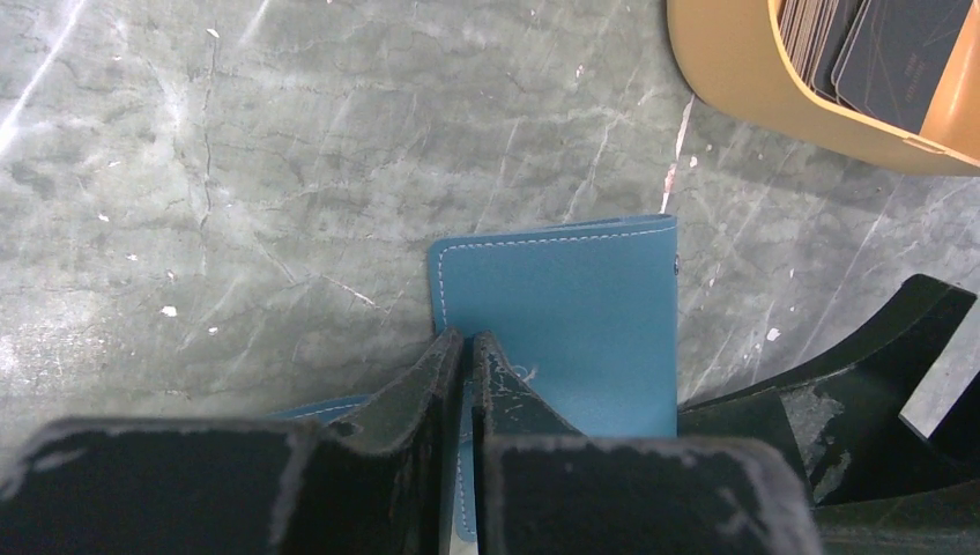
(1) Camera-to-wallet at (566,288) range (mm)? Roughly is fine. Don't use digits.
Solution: one hundred forty-eight millimetres
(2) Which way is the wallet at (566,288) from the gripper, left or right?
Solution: right
